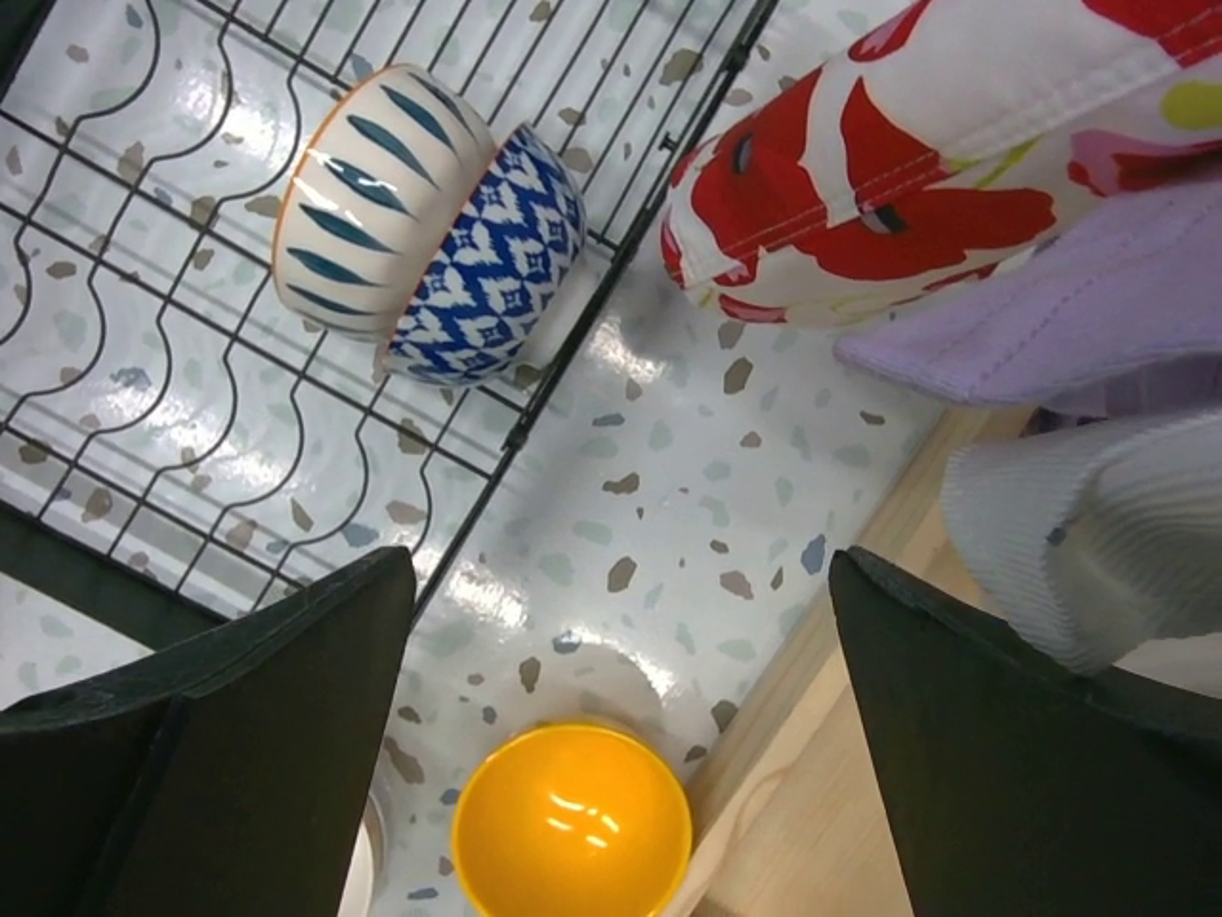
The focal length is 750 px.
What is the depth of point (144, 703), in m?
0.07
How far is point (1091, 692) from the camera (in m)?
0.08
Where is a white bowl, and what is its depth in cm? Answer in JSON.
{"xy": [401, 151], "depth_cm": 26.1}
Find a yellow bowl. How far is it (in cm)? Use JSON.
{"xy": [569, 820], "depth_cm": 37.7}
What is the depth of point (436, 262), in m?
0.26
